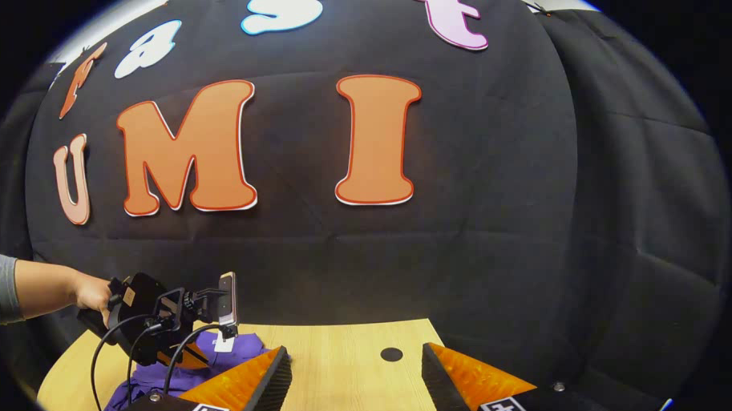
[request] Checking: how far is the spot at [221, 389] from the black cloth wall seen at [491, 253]? In centimetres, please. Return JSON.
[reply] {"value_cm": 69.4}
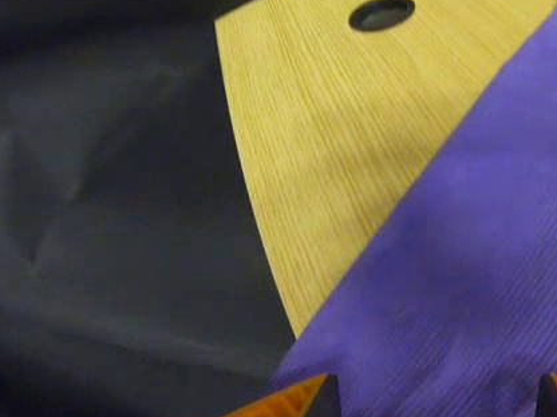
[request] Checking: how far is the spot at [435, 267] from the spot at [427, 267]? In centimetres, please. Return JSON.
[reply] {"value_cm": 0.3}
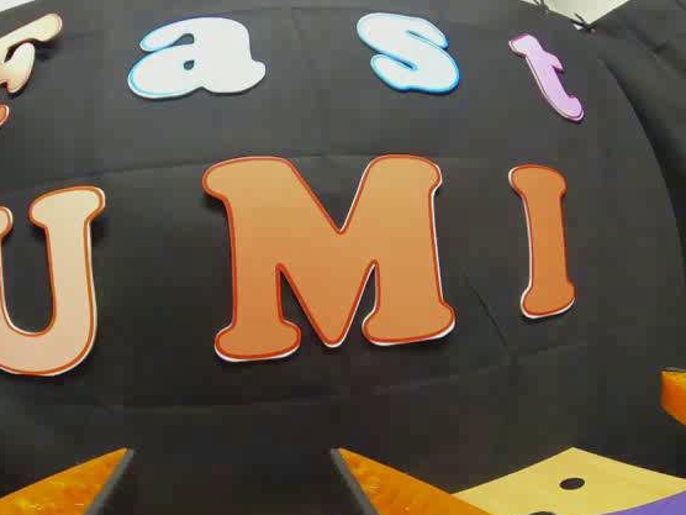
[request] Checking: how far is the spot at [174, 294] from the spot at [342, 188]? In centimetres, please. Return JSON.
[reply] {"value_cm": 32.1}
